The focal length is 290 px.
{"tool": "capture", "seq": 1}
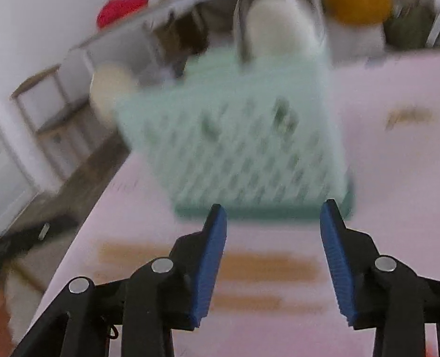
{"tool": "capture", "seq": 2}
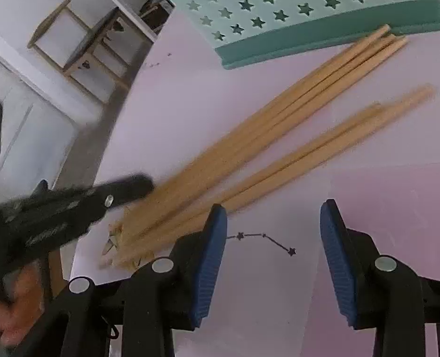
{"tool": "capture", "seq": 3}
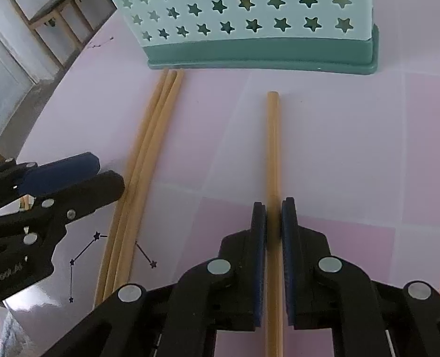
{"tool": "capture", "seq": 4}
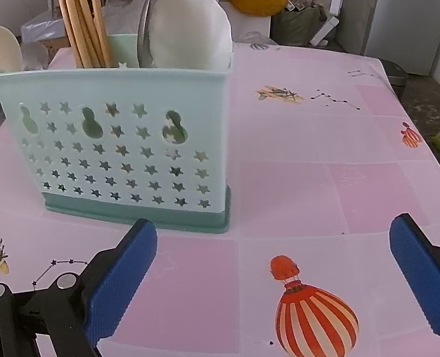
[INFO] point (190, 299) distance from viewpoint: 20 centimeters.
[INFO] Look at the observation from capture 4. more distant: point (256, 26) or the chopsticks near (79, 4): Point (256, 26).
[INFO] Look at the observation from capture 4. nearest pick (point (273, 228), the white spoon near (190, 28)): The white spoon near (190, 28).
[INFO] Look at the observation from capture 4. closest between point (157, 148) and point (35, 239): Point (157, 148).
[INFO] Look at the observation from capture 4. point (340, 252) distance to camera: 22 centimeters.
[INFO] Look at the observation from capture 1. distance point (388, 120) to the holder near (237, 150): 20 centimeters.
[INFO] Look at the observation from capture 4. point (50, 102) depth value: 17 centimeters.
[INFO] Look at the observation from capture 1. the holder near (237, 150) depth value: 21 centimeters.
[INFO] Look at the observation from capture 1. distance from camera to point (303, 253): 21 centimeters.
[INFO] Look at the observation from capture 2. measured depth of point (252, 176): 17 centimeters.
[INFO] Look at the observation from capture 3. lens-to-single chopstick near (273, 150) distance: 14 centimeters.
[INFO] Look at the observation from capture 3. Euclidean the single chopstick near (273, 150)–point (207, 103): 6 centimeters.
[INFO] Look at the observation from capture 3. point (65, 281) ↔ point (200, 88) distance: 16 centimeters.
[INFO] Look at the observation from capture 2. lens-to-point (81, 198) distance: 15 centimeters.
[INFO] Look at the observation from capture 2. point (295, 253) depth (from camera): 13 centimeters.
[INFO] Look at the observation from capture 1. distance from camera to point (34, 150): 158 centimeters.
